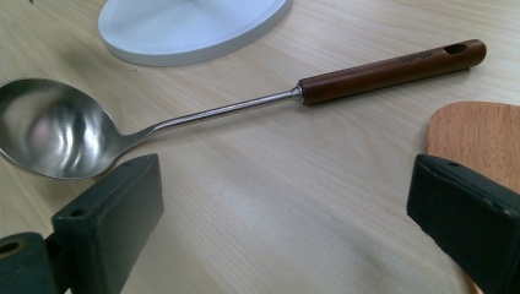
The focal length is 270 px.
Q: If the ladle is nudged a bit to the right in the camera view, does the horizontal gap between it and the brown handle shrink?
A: yes
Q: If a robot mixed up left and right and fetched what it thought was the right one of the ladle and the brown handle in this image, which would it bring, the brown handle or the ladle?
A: the ladle
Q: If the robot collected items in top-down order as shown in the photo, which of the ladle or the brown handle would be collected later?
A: the ladle
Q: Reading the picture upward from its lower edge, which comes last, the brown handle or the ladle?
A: the brown handle
